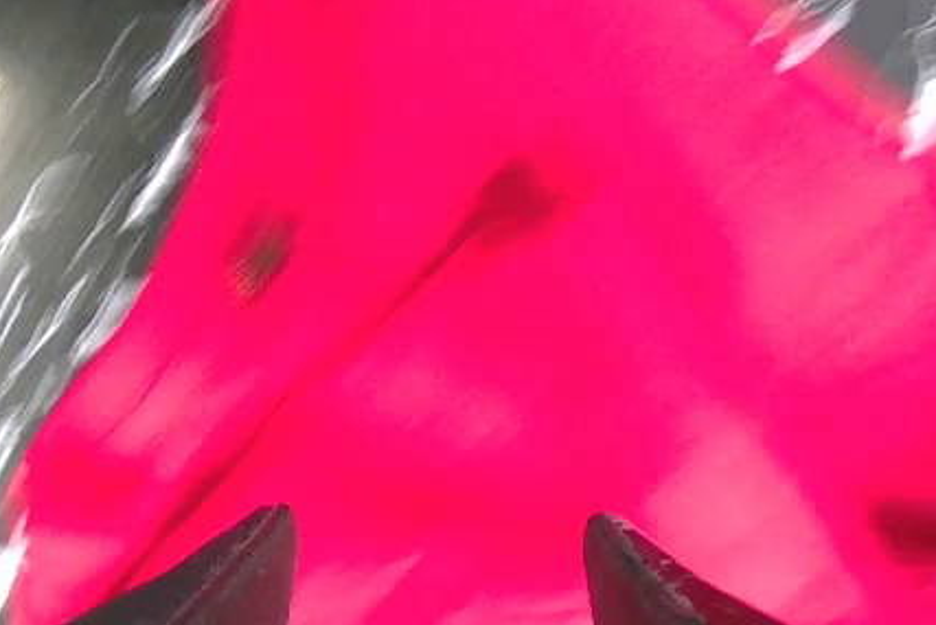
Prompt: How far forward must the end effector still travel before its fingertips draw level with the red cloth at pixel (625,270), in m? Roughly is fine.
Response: Approximately 0.10 metres

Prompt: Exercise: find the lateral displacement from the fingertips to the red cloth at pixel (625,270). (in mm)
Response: 49 millimetres to the right

